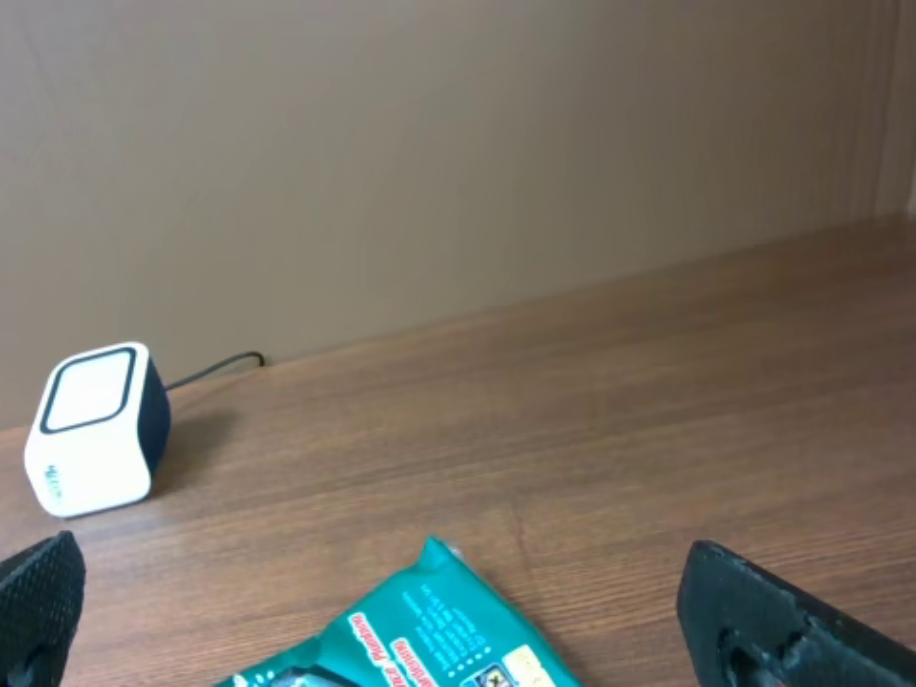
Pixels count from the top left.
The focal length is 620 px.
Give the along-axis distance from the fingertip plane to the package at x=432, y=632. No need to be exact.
Around 120 mm
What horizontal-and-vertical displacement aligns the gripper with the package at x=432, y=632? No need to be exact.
Right 21 mm, down 155 mm
